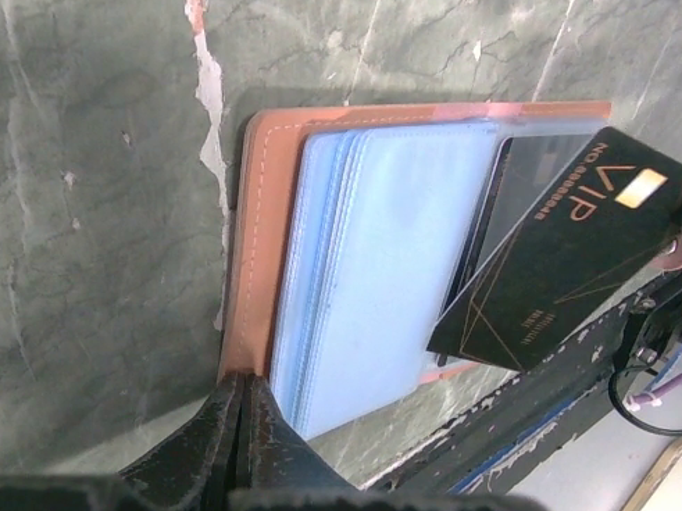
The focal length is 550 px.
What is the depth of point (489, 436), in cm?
29.3
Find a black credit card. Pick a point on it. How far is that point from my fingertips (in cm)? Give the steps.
Where the fingertips would meet: pixel (272, 390), depth ≈ 14.9 cm
Black credit card: pixel (622, 199), depth ≈ 15.8 cm
Ahead = object depth − fingertip depth = 15.8 − 14.9 = 0.9 cm
Right of the fingertips ≈ 10.3 cm
Down from the fingertips ≈ -5.5 cm
Distance = √(ahead² + right² + down²) = √(0.9² + 10.3² + (-5.5)²) = 11.7 cm
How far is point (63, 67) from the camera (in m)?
0.09
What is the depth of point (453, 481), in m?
0.29
